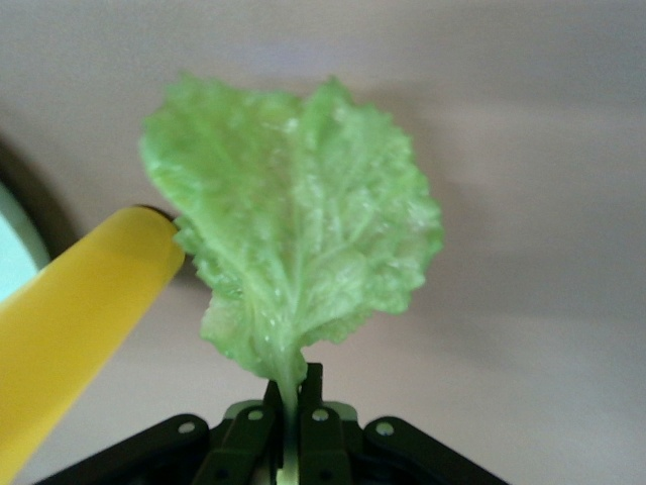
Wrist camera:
Which object lies further away from the lens, pixel (203, 302) or pixel (134, 469)?
=> pixel (203, 302)
Which object has the greater depth, pixel (47, 198) or pixel (118, 387)?
=> pixel (118, 387)
Relative to the camera, is pixel (236, 250) farther off than pixel (477, 286)?
=> nope
What's the distance to pixel (626, 405) from the camera position?
=> roughly 23.7cm
how far pixel (626, 405) from pixel (47, 198)
=> roughly 37.3cm
Pixel (477, 286) to pixel (134, 469), how far?
=> roughly 17.6cm
